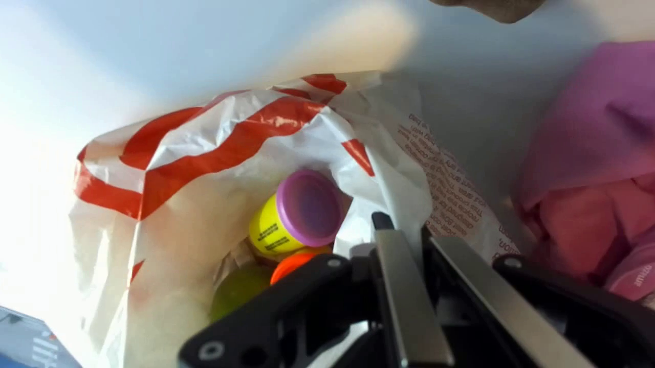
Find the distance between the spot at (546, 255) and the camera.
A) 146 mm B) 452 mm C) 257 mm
C
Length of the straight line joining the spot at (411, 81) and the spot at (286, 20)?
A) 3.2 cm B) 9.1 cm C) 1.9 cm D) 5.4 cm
B
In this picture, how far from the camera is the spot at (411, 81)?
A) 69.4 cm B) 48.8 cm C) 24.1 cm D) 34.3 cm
C
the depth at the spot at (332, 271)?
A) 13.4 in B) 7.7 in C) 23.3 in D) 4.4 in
D
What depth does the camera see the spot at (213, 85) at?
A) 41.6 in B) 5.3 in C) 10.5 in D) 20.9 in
C
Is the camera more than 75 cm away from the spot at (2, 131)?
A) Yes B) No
B
